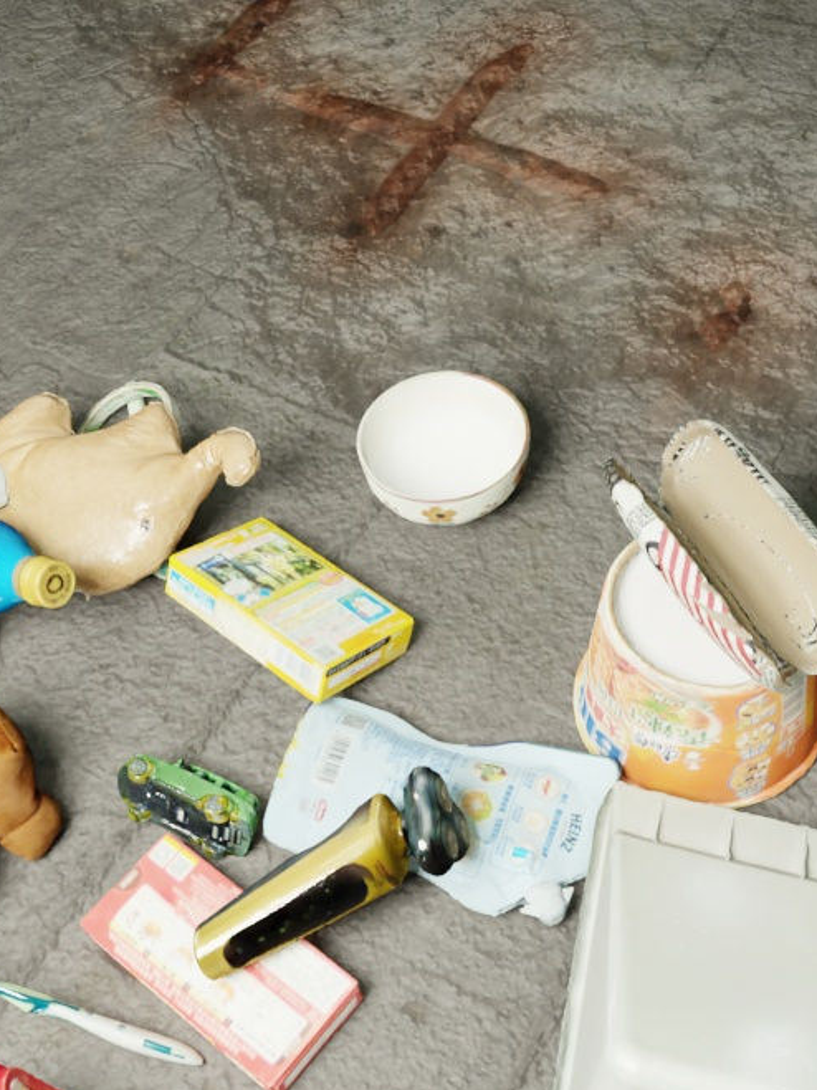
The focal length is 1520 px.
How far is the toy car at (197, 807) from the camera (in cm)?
91.0
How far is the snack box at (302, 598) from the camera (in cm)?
96.9
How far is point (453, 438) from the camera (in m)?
0.99
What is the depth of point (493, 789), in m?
0.87
